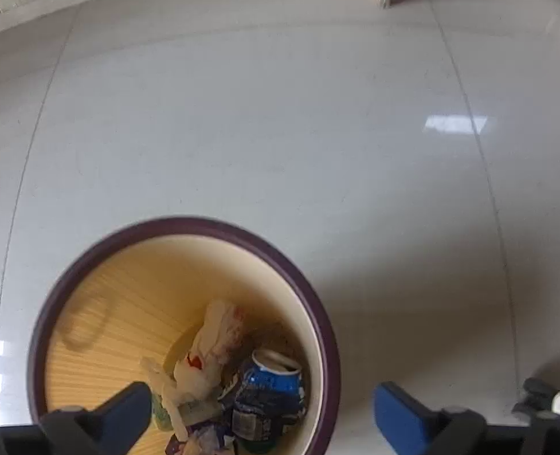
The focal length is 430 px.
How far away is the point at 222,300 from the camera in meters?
0.462

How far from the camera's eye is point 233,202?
0.597 metres

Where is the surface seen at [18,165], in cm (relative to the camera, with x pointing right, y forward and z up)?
(-47.1, 66.8, 12.7)

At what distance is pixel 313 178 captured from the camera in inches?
23.68

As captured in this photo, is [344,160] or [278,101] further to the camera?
[278,101]

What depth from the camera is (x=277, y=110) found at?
65.2 centimetres

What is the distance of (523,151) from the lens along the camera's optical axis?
0.596 metres

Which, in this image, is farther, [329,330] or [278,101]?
[278,101]

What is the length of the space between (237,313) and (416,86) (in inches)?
18.48

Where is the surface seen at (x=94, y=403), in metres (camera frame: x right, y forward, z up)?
(-0.172, 0.343, -0.159)

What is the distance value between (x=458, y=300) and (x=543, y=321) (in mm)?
134

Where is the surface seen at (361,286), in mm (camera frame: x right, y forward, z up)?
(105, 537, -74)

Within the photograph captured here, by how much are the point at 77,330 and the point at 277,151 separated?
0.394m

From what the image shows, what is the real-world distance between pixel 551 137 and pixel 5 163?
966 mm

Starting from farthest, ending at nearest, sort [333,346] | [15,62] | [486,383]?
[15,62], [486,383], [333,346]

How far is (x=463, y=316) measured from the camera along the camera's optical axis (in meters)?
0.510

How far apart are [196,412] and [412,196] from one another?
0.400 metres

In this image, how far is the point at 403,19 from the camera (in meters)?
0.720

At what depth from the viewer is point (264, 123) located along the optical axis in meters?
0.645

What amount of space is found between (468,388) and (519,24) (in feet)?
2.371

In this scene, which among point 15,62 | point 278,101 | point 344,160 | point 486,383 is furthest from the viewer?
point 15,62

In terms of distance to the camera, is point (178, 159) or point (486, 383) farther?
point (178, 159)

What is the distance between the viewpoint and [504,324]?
0.500 m
